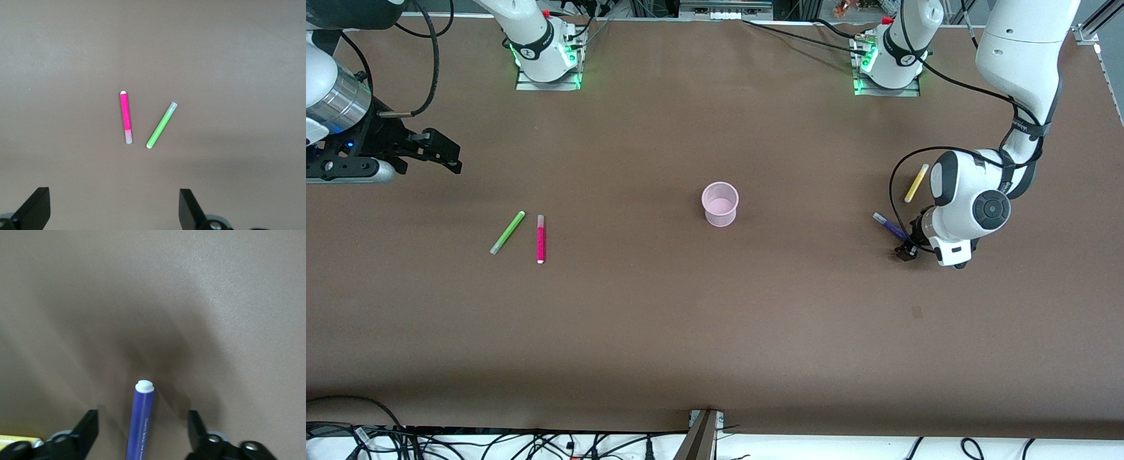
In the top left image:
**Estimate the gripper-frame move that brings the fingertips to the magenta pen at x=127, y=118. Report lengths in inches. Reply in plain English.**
0.2 inches to the right, 0.1 inches up and 15.3 inches forward in the gripper frame.

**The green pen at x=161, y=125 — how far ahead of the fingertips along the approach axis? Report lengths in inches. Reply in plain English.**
Roughly 15.4 inches ahead of the tips.

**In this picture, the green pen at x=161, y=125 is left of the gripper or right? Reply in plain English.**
Right for the green pen at x=161, y=125.

